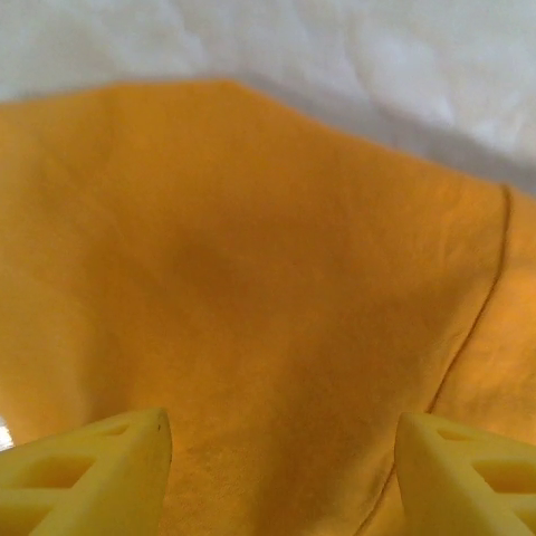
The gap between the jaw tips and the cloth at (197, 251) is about 0.063 m.
